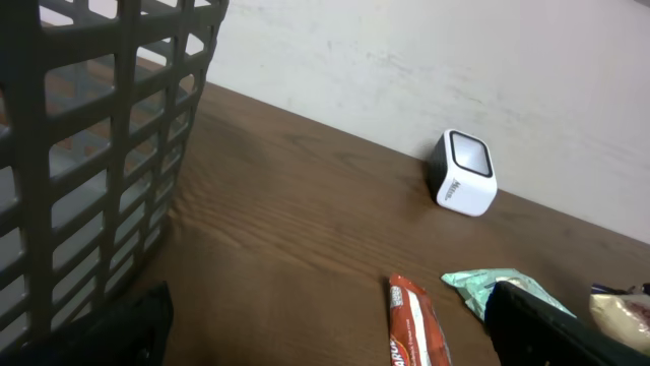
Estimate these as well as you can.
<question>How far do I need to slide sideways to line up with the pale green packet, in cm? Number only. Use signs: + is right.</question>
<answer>16.2</answer>
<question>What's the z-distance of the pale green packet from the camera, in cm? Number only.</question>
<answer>35.9</answer>
